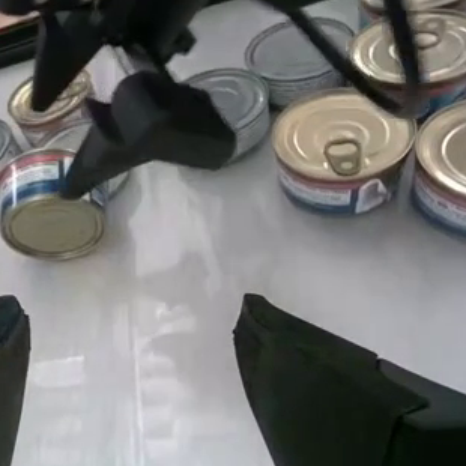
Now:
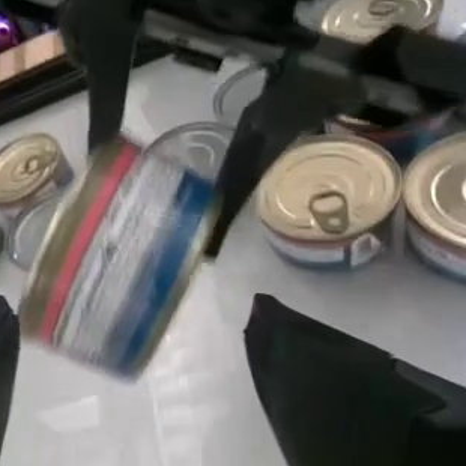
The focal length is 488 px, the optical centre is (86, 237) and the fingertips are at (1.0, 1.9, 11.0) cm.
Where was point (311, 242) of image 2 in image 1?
[322, 182]
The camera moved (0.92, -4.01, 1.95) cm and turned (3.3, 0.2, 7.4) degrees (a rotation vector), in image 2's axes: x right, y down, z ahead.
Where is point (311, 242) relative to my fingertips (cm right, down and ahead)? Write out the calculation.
Match in image 1: (322, 182)
Lens distortion: small
Corrected for the turn = (322, 182) rotated by (-3.3, -0.2, -7.4) degrees = (311, 181)
Parallax in y = 181 - 242 = -61 px
Pixels from centre = 181 - 237 = -56 px
Depth = (focal length * move down - pixels from centre * move ahead) / parallax = (488 * (-4.01) - (-56) * 1.95) / (-61) = (-1956.88 - (-109.2)) / (-61) = -1847.68 / (-61) = 30.3 cm
Right of the camera = (x - centre x) * depth / focal length = (311 - 86) * 30.3 / 488 = 14.0 cm
Down from the camera = (y - centre y) * depth / focal length = (242 - 237) * 30.3 / 488 = 0.3 cm
From the fingertips = (right, down, depth) - fingertips = (14.0, 0.3, 30.3) - (1.0, 1.9, 11.0) = (13.0, -1.6, 19.3) cm
If I closed now, would that point be between the fingertips? no
